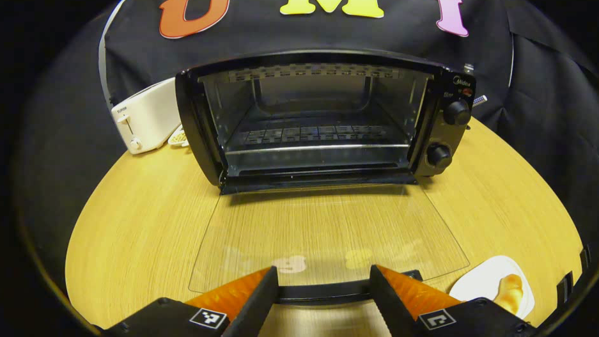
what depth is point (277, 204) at About 9.7 in.
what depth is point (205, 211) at About 9.5 in.
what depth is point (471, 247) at About 6.4 in.
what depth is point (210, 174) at About 9.4 in.
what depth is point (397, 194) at About 9.6 in.
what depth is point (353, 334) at About 4.6 in.
